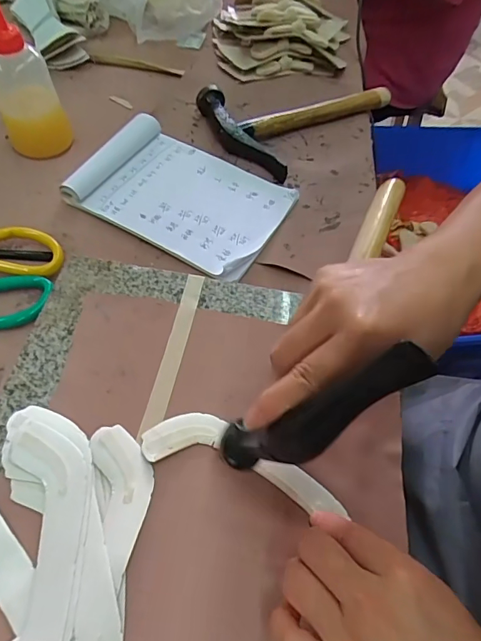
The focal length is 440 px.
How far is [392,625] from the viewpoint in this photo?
19.5 cm

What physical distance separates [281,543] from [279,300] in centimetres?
19.3

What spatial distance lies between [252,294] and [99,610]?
252 millimetres

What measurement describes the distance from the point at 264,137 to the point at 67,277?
290 millimetres

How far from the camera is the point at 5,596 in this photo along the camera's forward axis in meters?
0.253

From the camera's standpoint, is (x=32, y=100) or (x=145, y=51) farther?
(x=145, y=51)

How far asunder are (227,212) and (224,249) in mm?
48

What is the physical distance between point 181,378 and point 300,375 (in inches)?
5.43

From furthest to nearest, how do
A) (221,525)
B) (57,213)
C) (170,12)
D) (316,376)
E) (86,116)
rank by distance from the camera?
(170,12) > (86,116) > (57,213) > (221,525) > (316,376)

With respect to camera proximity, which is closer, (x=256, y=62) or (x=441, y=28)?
(x=256, y=62)

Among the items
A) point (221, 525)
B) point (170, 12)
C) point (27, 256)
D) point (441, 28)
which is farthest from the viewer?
point (441, 28)

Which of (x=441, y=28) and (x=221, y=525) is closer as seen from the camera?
(x=221, y=525)

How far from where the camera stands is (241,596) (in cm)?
26.0

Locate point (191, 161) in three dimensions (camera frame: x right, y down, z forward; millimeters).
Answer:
(-54, -175, 504)

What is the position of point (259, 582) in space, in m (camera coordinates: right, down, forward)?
(0.012, 0.164, 0.264)

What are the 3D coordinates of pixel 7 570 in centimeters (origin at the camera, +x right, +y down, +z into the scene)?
(-14.1, 15.3, 26.1)

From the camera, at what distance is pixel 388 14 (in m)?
0.822

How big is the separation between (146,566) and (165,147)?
42.6 centimetres

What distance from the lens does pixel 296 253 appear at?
0.437 m

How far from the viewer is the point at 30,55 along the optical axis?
0.443 meters

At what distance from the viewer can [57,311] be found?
0.365 meters

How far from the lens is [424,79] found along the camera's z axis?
1.028 metres

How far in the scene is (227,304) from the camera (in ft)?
1.243
